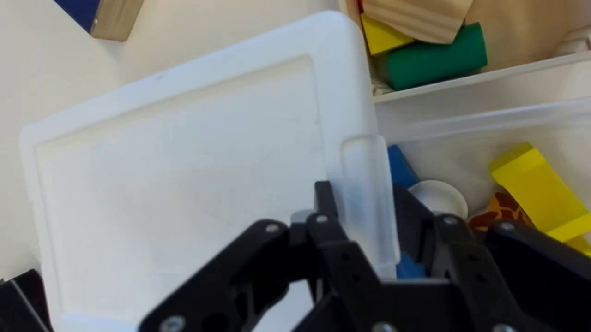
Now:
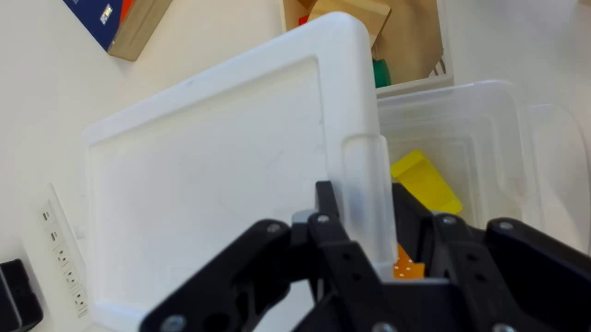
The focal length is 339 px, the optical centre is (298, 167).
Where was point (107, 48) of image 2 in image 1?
[89, 28]
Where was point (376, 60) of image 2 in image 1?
[466, 25]
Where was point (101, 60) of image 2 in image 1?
[82, 41]
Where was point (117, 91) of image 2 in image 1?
[109, 81]
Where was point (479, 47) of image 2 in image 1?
out of view
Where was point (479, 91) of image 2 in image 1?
out of view
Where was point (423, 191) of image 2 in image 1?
[536, 198]
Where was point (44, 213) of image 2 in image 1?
hidden
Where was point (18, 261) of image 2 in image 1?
[33, 272]
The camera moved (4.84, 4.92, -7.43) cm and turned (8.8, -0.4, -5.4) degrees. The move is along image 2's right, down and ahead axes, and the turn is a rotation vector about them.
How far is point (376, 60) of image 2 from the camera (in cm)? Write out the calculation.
In image 1: (466, 25)
Lens distortion: small
With the camera's turn undone = (466, 25) rotated by (-8.8, 0.4, 5.4) degrees = (471, 98)
Parallax in x = 471 - 376 = 95 px
Pixels from centre = 471 - 298 = 173 px
Depth = (focal length * move right - pixels from centre * move ahead) / parallax = (339 * 4.84 - 173 * (-7.43)) / 95 = (1640.76 - (-1285.39)) / 95 = 2926.15 / 95 = 30.8 cm
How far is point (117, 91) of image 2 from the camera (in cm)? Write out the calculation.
In image 1: (109, 81)
Lens distortion: small
With the camera's turn undone = (109, 81) rotated by (-8.8, 0.4, 5.4) degrees = (124, 118)
Parallax in y = 118 - 91 = 27 px
Pixels from centre = 118 - 167 = -49 px
Depth = (focal length * move down - pixels from centre * move ahead) / parallax = (339 * 4.92 - (-49) * (-7.43)) / 27 = (1667.88 - 364.07) / 27 = 1303.81 / 27 = 48.3 cm
